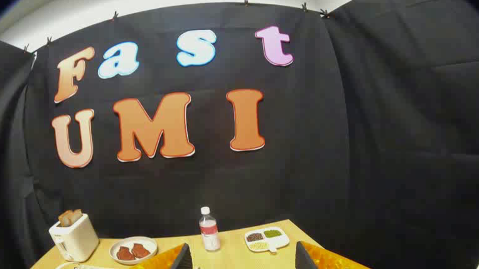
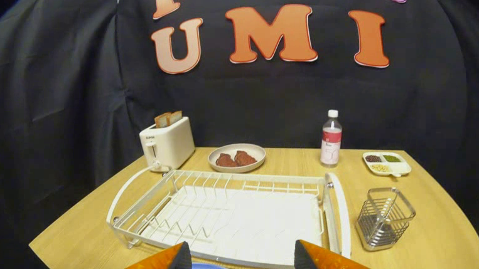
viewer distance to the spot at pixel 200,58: 80.9 cm.
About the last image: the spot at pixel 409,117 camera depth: 62.0 cm.
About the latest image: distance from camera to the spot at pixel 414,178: 42.9 cm.
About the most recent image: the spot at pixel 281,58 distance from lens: 71.9 cm.
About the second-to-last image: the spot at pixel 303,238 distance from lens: 59.3 cm.
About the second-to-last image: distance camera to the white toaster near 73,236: 42.1 cm.
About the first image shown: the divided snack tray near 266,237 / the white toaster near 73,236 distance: 67.8 cm.
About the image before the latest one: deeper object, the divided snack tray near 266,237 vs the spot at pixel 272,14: The spot at pixel 272,14.
